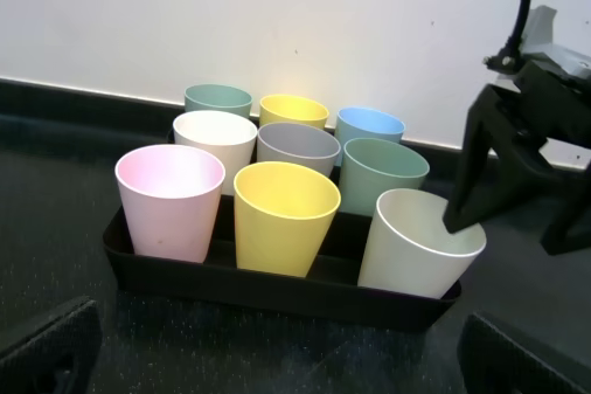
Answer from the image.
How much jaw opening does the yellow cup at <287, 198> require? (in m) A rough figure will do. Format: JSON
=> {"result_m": 0.06}
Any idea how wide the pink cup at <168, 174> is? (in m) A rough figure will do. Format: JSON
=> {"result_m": 0.07}
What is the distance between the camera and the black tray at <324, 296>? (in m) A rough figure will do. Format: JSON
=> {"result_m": 0.27}
